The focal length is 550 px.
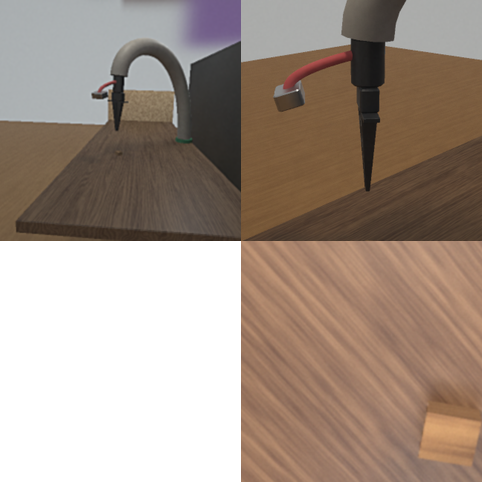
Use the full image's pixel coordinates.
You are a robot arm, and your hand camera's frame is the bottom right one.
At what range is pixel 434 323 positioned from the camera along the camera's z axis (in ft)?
0.812

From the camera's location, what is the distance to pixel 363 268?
24.5cm

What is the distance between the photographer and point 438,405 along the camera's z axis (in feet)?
0.837

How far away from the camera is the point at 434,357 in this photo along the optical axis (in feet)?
0.828

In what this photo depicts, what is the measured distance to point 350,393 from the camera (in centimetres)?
26.4

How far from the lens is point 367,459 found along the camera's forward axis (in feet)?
0.895
